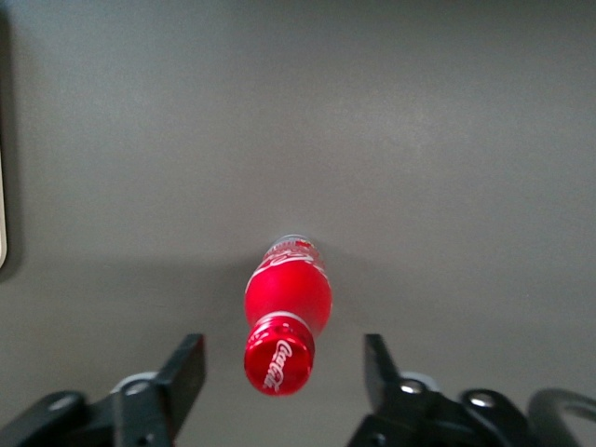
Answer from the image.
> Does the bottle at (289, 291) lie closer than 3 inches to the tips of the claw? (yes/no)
yes
